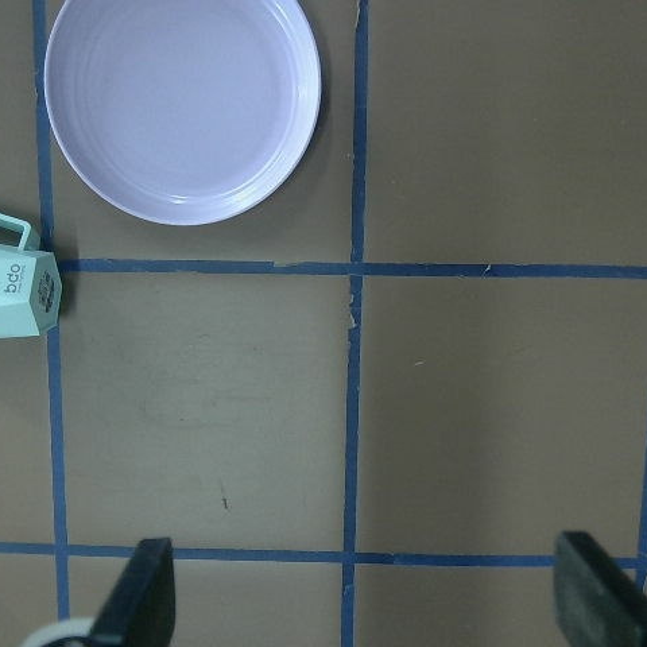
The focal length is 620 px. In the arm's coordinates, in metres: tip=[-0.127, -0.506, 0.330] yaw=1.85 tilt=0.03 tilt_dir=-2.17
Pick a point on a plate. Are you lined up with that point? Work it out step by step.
Plate: at (182, 101)
Spot straight below the gripper: (338, 360)
Gap right in the image ~ -0.115 m
Gap up in the image ~ 0.199 m
Image right, in the arm's axes = (cos(yaw), sin(yaw)) = (cos(1.85), sin(1.85)) = (-0.276, 0.961)
Image up, in the arm's axes = (-sin(yaw), cos(yaw)) = (-0.961, -0.276)
Move = gap right * image right + gap up * image up = -0.115 * (-0.276, 0.961) + 0.199 * (-0.961, -0.276) = (-0.159, -0.165) m
Goal = tip + move = (-0.127, -0.506) + (-0.159, -0.165) = (-0.286, -0.671) m
Length of the move = sqrt((-0.159)**2 + (-0.165)**2) = 0.229 m
Lined up (within 0.02 m)? 0.229 >= 0.02, so no
